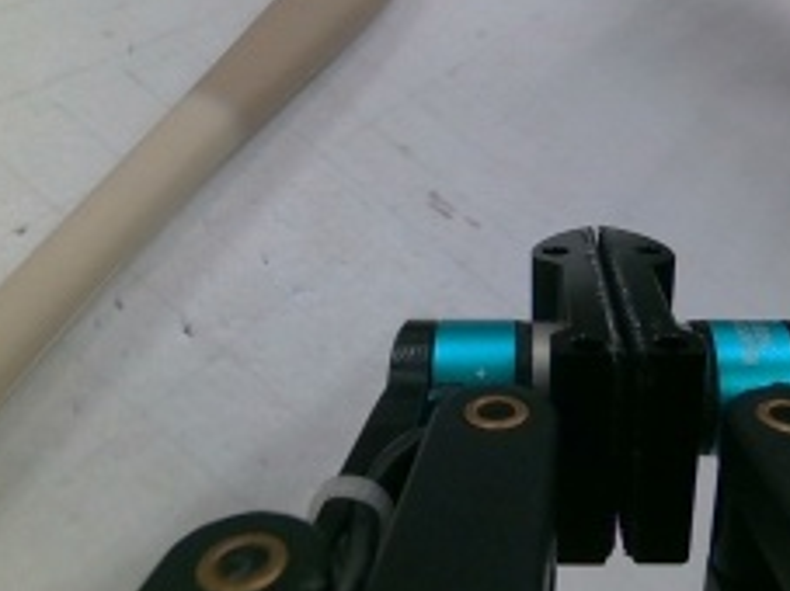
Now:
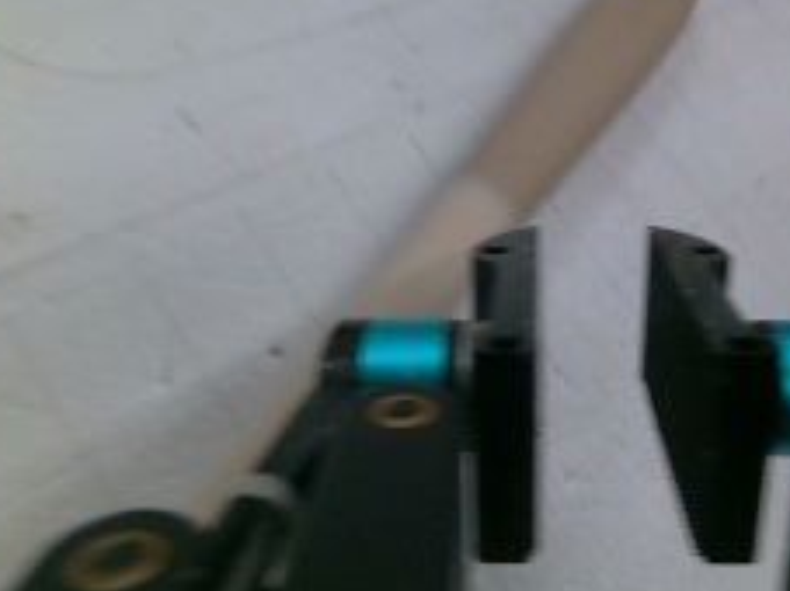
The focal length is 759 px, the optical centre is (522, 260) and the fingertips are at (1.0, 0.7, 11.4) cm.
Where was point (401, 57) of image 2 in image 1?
[109, 14]
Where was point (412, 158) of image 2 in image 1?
[128, 85]
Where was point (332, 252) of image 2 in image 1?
[63, 158]
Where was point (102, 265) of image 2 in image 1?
out of view
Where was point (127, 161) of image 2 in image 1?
out of view
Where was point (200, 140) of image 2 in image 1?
out of view
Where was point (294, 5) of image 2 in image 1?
out of view
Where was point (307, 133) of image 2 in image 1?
[27, 76]
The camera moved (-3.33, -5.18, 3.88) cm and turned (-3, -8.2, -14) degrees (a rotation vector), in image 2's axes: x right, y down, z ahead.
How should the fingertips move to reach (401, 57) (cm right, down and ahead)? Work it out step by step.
Match in image 1: (109, 14)
Lens distortion: small
Without the rotation = (109, 14) rotated by (3, 8.2, 14) degrees = (304, -92)
Shift in y = -92 - 57 = -149 px
Pixels from centre = -92 - 260 = -352 px
Depth = (focal length * move down - pixels from centre * move ahead) / shift = (759 * (-5.18) - (-352) * 3.88) / (-149) = (-3931.62 - (-1365.76)) / (-149) = -2565.86 / (-149) = 17.2 cm
Right of the camera = (x - centre x) * depth / focal length = (401 - 522) * 17.2 / 759 = -2.7 cm
Down from the camera = (y - centre y) * depth / focal length = (57 - 260) * 17.2 / 759 = -4.6 cm
From the fingertips = (right, down, depth) - fingertips = (-2.7, -4.6, 17.2) - (1.0, 0.7, 11.4) = (-3.7, -5.3, 5.8) cm
Between the fingers? no
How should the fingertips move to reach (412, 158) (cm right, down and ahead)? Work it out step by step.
Match in image 1: (128, 85)
Lens distortion: small
Without the rotation = (128, 85) rotated by (3, 8.2, 14) degrees = (306, -20)
Shift in y = -20 - 158 = -178 px
Pixels from centre = -20 - 260 = -280 px
Depth = (focal length * move down - pixels from centre * move ahead) / shift = (759 * (-5.18) - (-280) * 3.88) / (-178) = (-3931.62 - (-1086.4)) / (-178) = -2845.22 / (-178) = 16.0 cm
Right of the camera = (x - centre x) * depth / focal length = (412 - 522) * 16.0 / 759 = -2.3 cm
Down from the camera = (y - centre y) * depth / focal length = (158 - 260) * 16.0 / 759 = -2.2 cm
From the fingertips = (right, down, depth) - fingertips = (-2.3, -2.2, 16.0) - (1.0, 0.7, 11.4) = (-3.3, -2.9, 4.6) cm
Between the fingers? no
